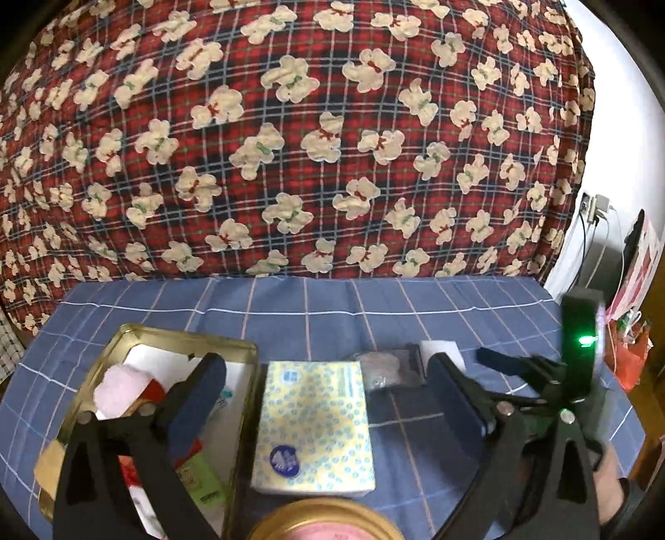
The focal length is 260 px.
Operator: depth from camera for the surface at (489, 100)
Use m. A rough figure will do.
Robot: It's 0.29 metres away.
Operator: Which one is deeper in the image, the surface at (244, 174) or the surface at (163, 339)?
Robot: That's the surface at (244, 174).
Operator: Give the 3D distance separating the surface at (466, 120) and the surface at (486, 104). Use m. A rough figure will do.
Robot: I get 0.07 metres.
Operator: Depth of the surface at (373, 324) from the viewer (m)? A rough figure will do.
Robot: 0.37 metres, roughly.
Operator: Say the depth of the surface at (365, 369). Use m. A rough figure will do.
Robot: About 0.28 metres.
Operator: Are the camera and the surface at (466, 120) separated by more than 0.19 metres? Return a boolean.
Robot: True
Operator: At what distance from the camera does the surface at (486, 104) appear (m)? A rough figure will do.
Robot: 0.30 metres.
